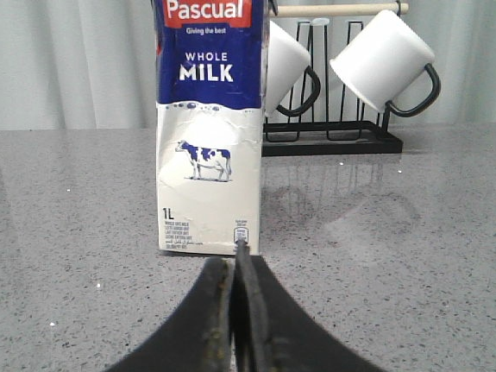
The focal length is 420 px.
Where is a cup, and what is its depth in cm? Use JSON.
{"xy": [387, 56], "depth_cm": 47.7}
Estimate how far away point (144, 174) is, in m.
0.493
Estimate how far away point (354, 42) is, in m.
0.508
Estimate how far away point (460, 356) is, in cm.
21.8
